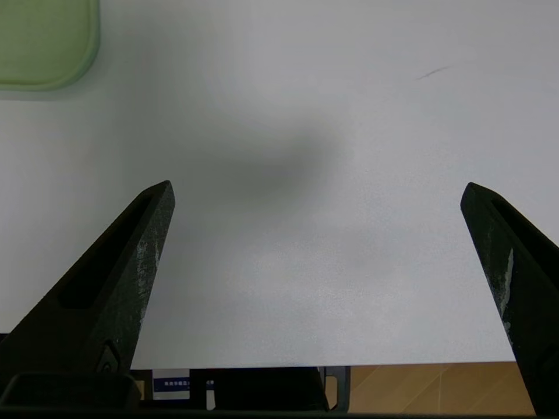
How big is the depth gap between the spot at pixel <431, 338> and the spot at pixel <511, 238>? Roughly is fine. Use a full sentence. Relative to the camera, the spot at pixel <431, 338> is deeper than the spot at pixel <511, 238> by 161 mm.
I want to know how far the spot at pixel <26, 196> is from the camera. Roughly is fine. Use a full sentence. Along the camera's viewing axis, the spot at pixel <26, 196> is 226 mm out.
Estimate how far from the lens the spot at pixel <10, 208> is. Roughly is fine. Use a full sentence. The camera is separated from the spot at pixel <10, 208> by 226 mm.
What is the Euclidean distance between the spot at pixel <364, 135> and the spot at pixel <511, 238>? Roughly is fine. Use a full sentence. The spot at pixel <511, 238> lies at a distance from the spot at pixel <364, 135> of about 156 mm.
